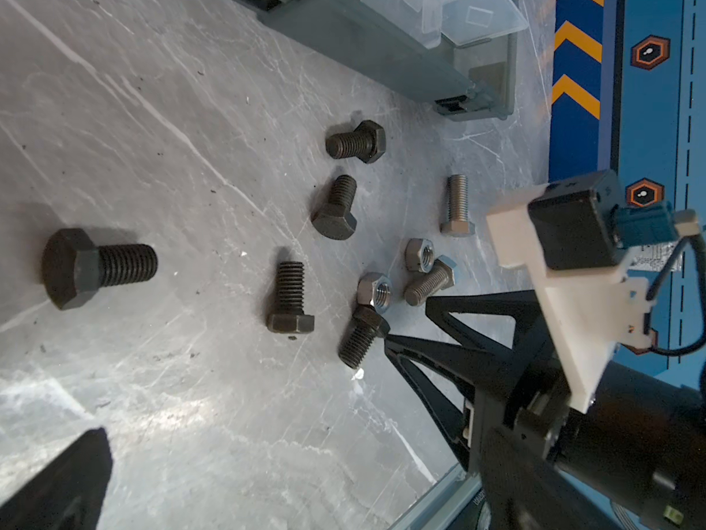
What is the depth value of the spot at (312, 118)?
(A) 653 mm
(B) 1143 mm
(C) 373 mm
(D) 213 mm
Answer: D
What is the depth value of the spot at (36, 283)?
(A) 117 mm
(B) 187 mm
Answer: A
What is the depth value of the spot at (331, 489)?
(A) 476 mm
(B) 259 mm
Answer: B
